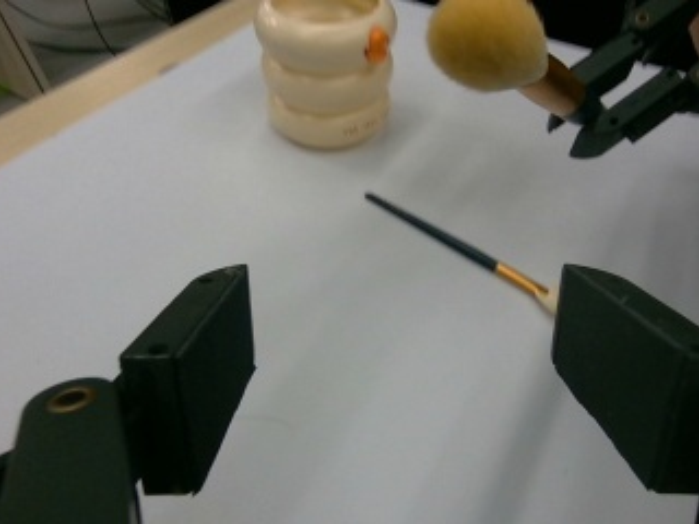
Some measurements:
The range from the camera to the holder at (324, 70) is 32 cm.
Seen from the camera, the thin brush at (459, 249) lies at a depth of 31 cm.
Seen from the camera, pixel (477, 103) lies at a depth of 42 cm.
In this photo, of pixel (188, 55) and pixel (418, 236), the more distant one is pixel (188, 55).
The depth of pixel (370, 193) is 34 cm.
Pixel (282, 188) has a depth from the camera of 35 cm.
Looking at pixel (682, 88) and pixel (582, 175), what sits nearer the lens is pixel (682, 88).
